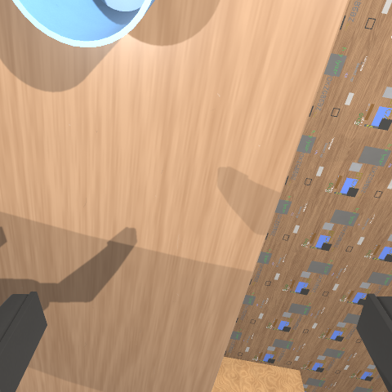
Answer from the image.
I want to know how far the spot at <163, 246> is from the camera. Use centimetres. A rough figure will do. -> Roughly 36 centimetres.
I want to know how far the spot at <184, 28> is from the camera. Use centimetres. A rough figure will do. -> Roughly 25 centimetres.
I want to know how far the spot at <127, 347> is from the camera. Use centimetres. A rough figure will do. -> Roughly 45 centimetres.
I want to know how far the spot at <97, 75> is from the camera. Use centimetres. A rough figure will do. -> Roughly 27 centimetres.
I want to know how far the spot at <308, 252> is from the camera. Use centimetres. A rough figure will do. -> Roughly 139 centimetres.
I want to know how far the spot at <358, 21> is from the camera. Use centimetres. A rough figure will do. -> Roughly 97 centimetres.
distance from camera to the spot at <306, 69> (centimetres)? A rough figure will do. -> Roughly 26 centimetres.
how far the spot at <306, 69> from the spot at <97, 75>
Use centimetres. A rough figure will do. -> Roughly 17 centimetres.
